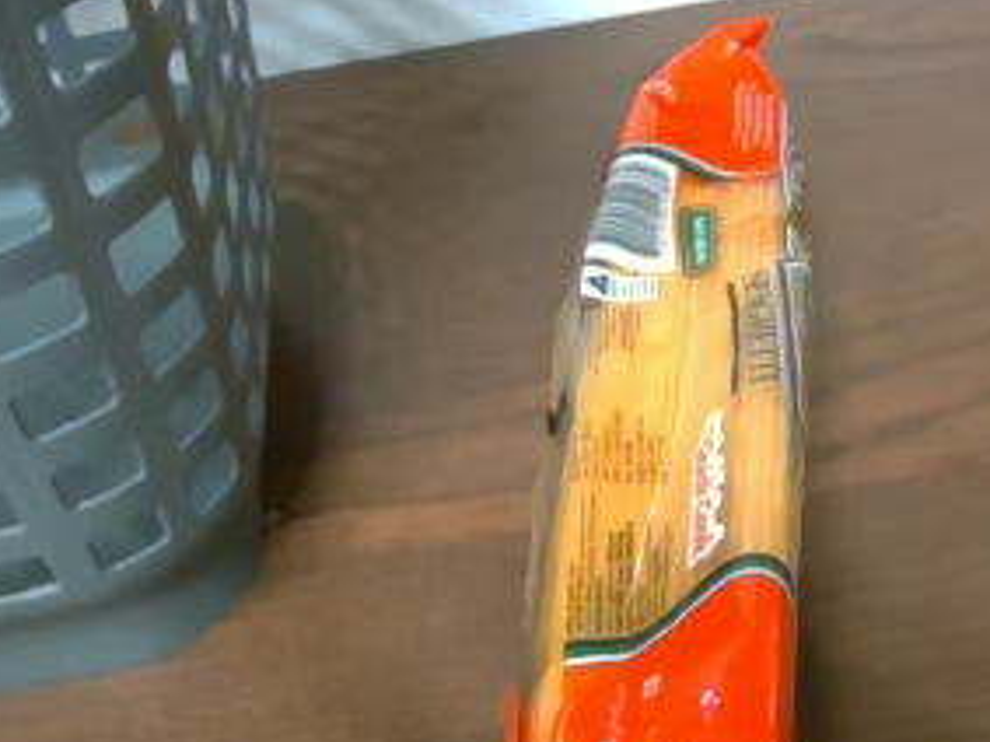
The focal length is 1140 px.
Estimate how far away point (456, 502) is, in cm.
33.0
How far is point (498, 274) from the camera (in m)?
0.418
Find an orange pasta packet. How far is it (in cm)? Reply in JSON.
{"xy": [652, 708], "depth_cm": 19.9}
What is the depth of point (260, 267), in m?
0.336
